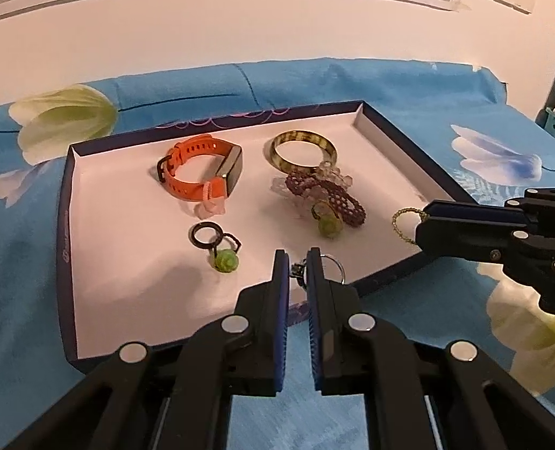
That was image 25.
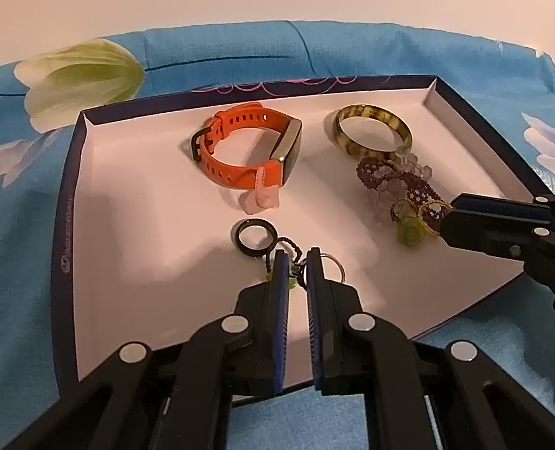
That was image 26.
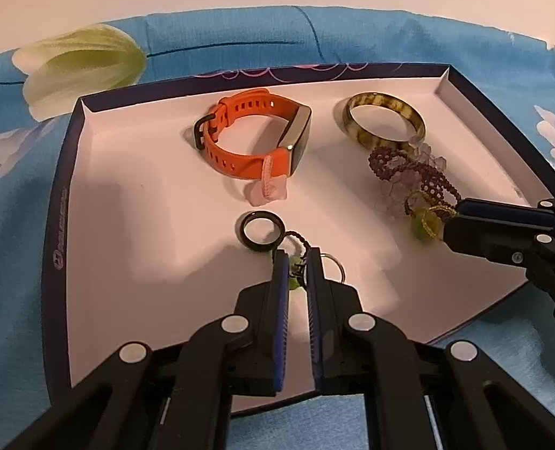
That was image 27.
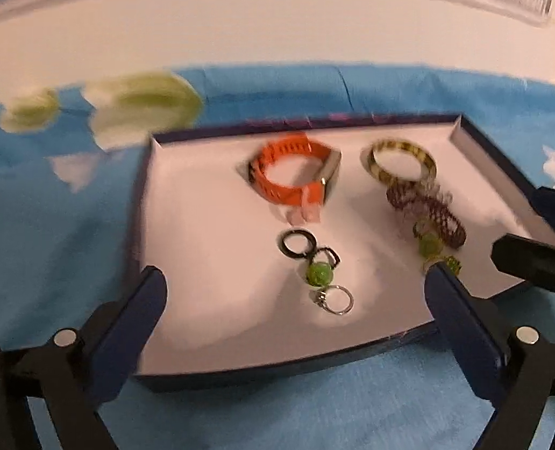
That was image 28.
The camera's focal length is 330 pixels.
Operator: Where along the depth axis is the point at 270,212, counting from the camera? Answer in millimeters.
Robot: 228 mm
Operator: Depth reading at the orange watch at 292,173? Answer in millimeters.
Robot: 256 mm
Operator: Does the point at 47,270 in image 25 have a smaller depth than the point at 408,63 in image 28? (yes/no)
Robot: Yes
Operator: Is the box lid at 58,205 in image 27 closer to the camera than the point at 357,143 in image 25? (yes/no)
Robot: Yes
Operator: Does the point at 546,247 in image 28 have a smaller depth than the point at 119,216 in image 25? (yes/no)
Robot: Yes
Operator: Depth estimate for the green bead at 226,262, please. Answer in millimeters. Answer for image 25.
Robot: 207 mm
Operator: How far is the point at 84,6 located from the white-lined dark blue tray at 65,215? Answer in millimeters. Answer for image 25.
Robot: 206 mm
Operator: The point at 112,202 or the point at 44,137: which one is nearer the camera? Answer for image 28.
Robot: The point at 112,202
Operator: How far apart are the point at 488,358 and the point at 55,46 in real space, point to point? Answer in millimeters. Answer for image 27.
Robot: 325 mm
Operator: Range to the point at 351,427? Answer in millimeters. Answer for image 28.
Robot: 137 mm
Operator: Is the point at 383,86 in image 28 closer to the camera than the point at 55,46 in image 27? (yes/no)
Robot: No
